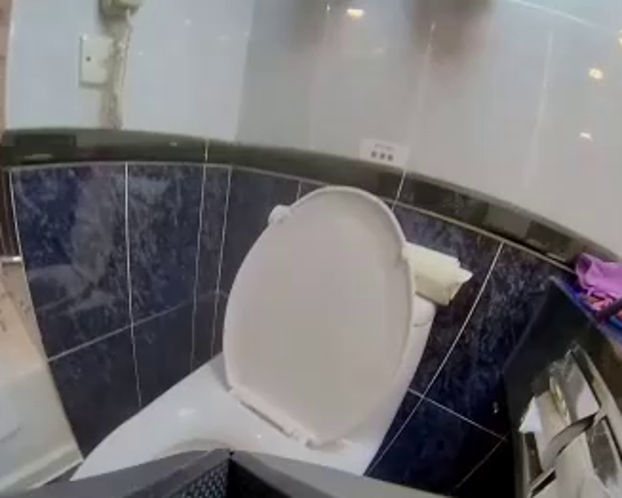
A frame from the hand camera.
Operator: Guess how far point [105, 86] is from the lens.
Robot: 42.3 centimetres
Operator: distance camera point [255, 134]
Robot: 76.1 centimetres
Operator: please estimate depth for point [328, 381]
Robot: 48.5 centimetres
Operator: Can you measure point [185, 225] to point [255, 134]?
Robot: 30.9 centimetres
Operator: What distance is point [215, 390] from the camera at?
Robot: 52.7 centimetres
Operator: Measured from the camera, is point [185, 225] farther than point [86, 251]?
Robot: Yes
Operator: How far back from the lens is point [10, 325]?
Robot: 52.2 centimetres
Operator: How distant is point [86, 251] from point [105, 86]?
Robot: 32.9 centimetres
